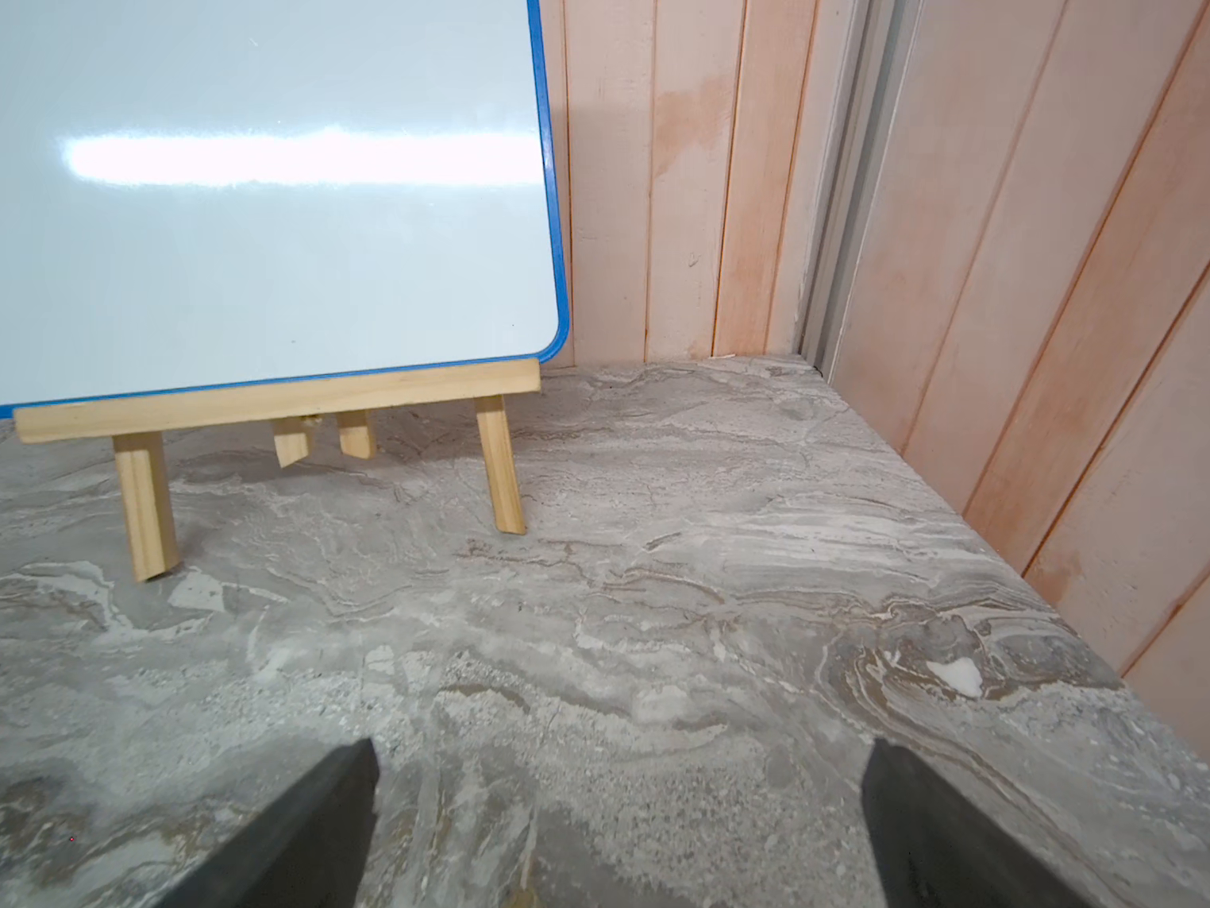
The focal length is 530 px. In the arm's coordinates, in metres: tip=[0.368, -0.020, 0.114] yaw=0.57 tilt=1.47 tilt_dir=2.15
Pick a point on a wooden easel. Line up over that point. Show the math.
Wooden easel: pixel (277, 399)
Spot straight below the gripper: below the image
Gap right in the image ≈ -0.161 m
Gap up in the image ≈ 0.166 m
Image right, in the arm's axes = (cos(yaw), sin(yaw)) = (cos(0.57), sin(0.57)) = (0.842, 0.540)
Image up, in the arm's axes = (-sin(yaw), cos(yaw)) = (-0.540, 0.842)
Move = gap right × image right + gap up × image up = -0.161 × (0.842, 0.540) + 0.166 × (-0.540, 0.842) = (-0.225, 0.053) m
Goal = tip + move = (0.368, -0.020) + (-0.225, 0.053) = (0.143, 0.033) m
Distance to move = √((-0.225)² + 0.053²) = 0.231 m
Lined up already (within 0.02 m)? 0.231 ≥ 0.02, so no
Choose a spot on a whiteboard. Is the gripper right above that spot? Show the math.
Whiteboard: pixel (223, 191)
Spot straight below the gripper: below the image
Gap right in the image ≈ -0.182 m
Gap up in the image ≈ 0.208 m
Image right, in the arm's axes = (cos(yaw), sin(yaw)) = (cos(0.57), sin(0.57)) = (0.842, 0.540)
Image up, in the arm's axes = (-sin(yaw), cos(yaw)) = (-0.540, 0.842)
Move = gap right × image right + gap up × image up = -0.182 × (0.842, 0.540) + 0.208 × (-0.540, 0.842) = (-0.266, 0.077) m
Goal = tip + move = (0.368, -0.020) + (-0.266, 0.077) = (0.102, 0.057) m
Distance to move = √((-0.266)² + 0.077²) = 0.277 m
Lined up (within 0.02 m)? 0.277 ≥ 0.02, so no
